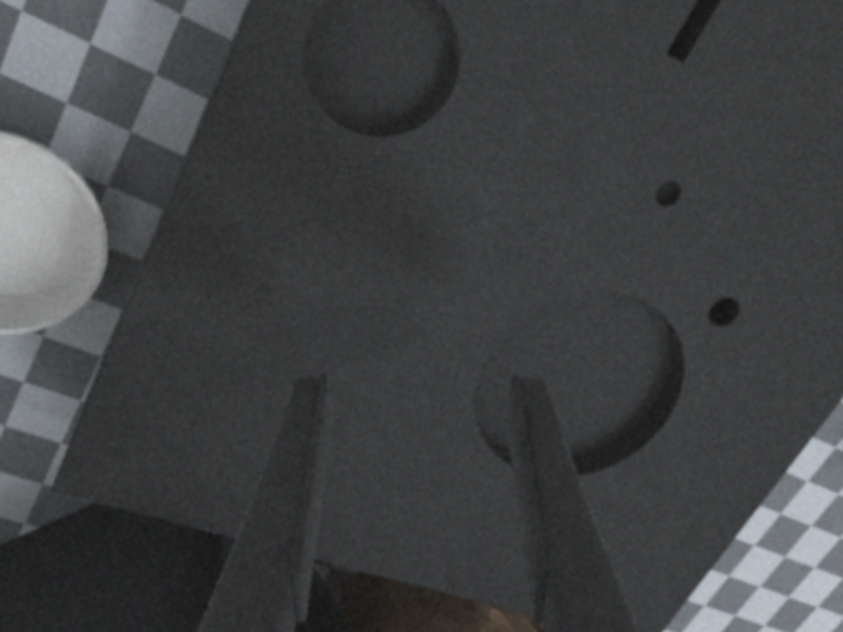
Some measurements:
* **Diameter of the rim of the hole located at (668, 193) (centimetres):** 0.6 cm
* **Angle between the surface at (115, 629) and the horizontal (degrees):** 90 degrees
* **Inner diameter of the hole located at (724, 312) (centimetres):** 0.8 cm
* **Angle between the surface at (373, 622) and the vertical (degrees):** 0 degrees
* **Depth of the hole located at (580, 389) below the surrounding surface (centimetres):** 0.8 cm
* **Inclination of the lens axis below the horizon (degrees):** 60 degrees
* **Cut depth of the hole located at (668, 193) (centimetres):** 0.4 cm
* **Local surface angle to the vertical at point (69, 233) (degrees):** 90 degrees
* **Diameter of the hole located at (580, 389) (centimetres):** 5.4 cm
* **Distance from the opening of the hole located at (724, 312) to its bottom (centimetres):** 0.7 cm
